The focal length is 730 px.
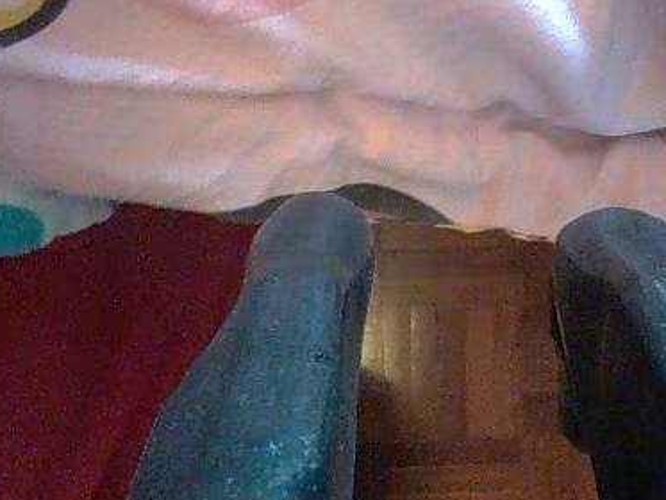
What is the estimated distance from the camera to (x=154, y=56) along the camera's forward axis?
179mm

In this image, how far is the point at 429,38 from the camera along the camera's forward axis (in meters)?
0.186

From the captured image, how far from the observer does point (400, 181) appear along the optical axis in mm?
236

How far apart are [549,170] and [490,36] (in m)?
0.065

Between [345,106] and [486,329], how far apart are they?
491mm

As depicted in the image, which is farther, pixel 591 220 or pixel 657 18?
pixel 657 18

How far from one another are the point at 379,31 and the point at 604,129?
0.078 m

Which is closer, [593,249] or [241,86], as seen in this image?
[593,249]

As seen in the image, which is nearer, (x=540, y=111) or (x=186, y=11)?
(x=186, y=11)

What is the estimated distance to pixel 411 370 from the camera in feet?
2.242

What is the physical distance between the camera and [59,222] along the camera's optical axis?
9.91 inches

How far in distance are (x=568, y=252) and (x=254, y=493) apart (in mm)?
55

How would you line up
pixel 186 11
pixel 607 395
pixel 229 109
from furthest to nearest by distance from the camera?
pixel 229 109 > pixel 186 11 > pixel 607 395

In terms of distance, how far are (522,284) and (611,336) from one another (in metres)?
0.597

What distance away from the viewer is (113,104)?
19.7cm

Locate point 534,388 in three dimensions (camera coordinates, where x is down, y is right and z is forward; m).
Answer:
(0.129, 0.188, 0.665)

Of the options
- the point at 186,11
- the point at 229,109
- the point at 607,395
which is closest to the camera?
the point at 607,395

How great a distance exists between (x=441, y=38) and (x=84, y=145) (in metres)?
0.102

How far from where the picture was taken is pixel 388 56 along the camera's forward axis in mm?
192

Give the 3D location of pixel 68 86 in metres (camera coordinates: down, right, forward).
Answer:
(-0.043, -0.068, 0.192)

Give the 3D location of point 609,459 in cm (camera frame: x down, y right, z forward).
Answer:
(2.4, 3.1, 8.0)

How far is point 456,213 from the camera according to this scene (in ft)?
0.813

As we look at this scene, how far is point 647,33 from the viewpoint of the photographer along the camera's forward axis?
0.609 ft
